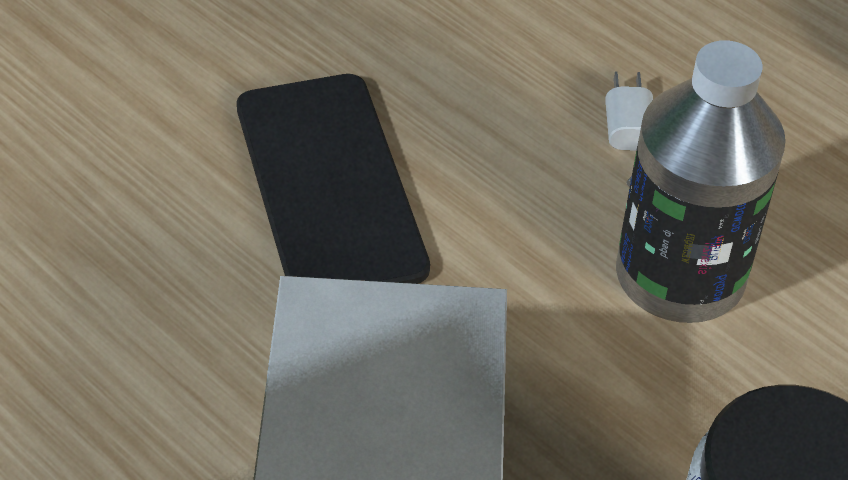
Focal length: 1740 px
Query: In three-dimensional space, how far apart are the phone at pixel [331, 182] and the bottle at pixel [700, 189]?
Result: About 8in.
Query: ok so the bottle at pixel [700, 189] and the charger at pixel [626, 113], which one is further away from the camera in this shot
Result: The charger.
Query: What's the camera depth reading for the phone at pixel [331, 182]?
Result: About 36in.
